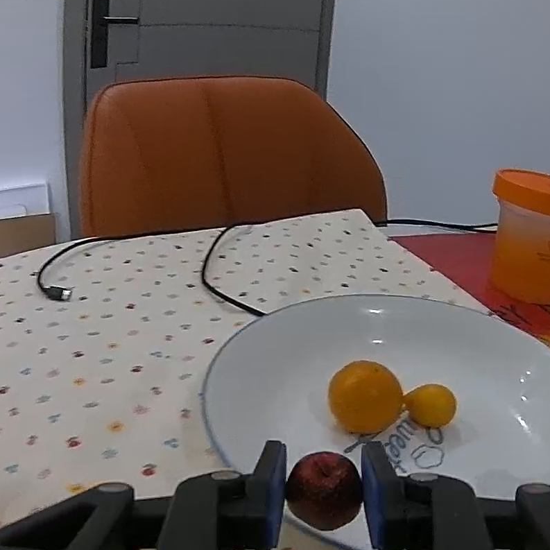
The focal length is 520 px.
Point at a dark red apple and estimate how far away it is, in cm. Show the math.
Pixel: (322, 486)
Endpoints: (323, 451), (323, 530)
Span in the image = 530 − 451 = 79 px
Actual span ≈ 2.0 cm
Depth = focal length × actual span / span in the image = 520 × 2.0 / 79 = 13.2 cm
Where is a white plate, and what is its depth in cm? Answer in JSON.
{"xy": [526, 420], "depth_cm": 27.5}
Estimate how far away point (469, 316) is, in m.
0.325
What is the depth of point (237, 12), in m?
1.420
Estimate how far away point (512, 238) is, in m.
0.437
